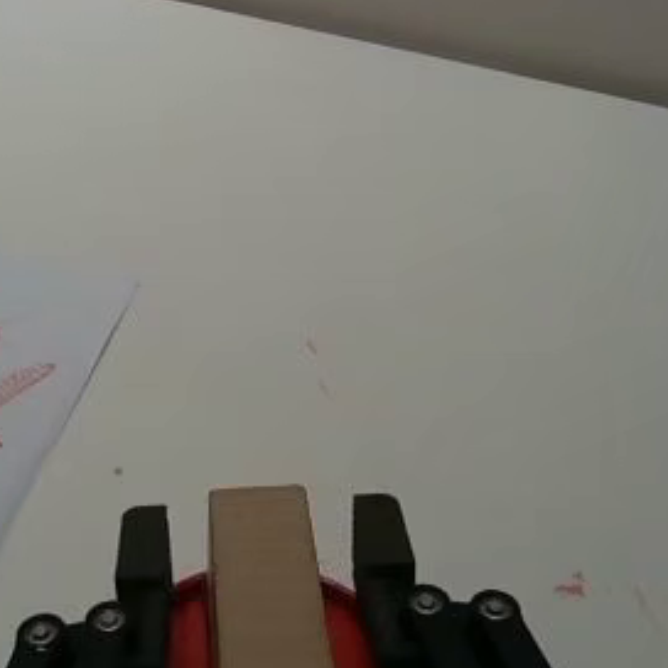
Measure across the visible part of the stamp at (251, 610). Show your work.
Physical span ≈ 1.7 cm
Opposite edges: (210, 615), (323, 603)
Span in the image = sqrt((323 - 210)^2 + (615 - 603)^2) = 114 px
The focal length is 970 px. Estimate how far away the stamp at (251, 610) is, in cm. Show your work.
Depth = focal length * physical span / span in the image = 970 * 1.7 / 114 = 14.5 cm
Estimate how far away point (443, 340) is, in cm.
28.0
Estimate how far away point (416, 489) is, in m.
0.245
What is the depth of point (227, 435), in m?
0.251
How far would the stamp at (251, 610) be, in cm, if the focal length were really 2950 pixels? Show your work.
Depth = focal length * physical span / span in the image = 2950 * 1.7 / 114 = 44.0 cm
